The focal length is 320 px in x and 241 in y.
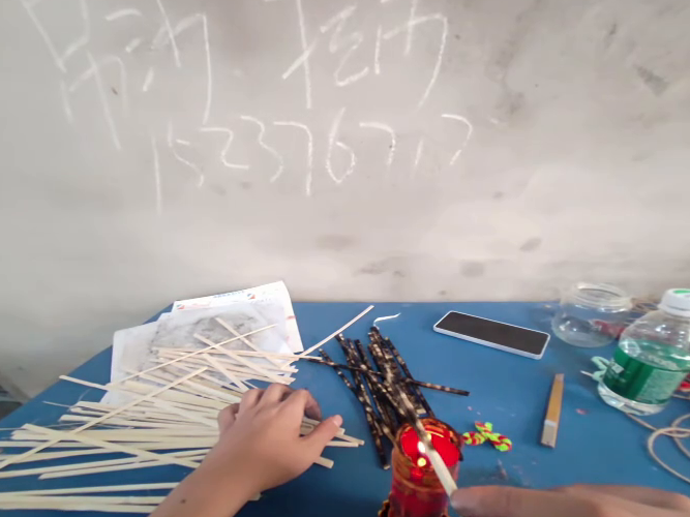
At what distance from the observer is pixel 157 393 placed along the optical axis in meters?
0.395

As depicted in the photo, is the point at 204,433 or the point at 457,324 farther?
the point at 457,324

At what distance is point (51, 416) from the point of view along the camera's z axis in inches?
14.57

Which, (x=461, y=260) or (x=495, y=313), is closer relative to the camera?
(x=495, y=313)

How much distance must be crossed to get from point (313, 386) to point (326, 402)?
1.51 inches

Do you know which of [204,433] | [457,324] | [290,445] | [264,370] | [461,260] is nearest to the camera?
[290,445]

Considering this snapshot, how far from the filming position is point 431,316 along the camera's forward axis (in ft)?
1.835

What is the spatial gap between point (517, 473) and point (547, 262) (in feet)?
1.573

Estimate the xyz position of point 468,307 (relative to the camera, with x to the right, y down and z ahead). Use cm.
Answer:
(23.7, 12.7, 59.5)

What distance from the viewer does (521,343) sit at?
0.459 metres

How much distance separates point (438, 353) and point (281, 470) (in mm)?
297

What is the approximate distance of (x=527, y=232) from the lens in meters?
0.576

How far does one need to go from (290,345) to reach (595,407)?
1.354ft

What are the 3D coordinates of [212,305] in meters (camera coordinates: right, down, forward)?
(-0.269, 0.132, 0.666)

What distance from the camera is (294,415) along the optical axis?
27.9 cm

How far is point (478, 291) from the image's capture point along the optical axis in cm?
64.4

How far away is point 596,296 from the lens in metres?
0.416

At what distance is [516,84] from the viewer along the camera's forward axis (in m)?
0.481

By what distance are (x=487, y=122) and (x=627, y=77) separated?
0.182 metres

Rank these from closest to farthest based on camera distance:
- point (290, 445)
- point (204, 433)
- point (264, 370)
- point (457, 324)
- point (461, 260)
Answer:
point (290, 445) → point (204, 433) → point (264, 370) → point (457, 324) → point (461, 260)

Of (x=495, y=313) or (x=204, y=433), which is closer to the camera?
(x=204, y=433)

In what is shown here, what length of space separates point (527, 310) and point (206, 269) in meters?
0.657

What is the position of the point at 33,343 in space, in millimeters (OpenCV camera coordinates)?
(-851, 315, 906)
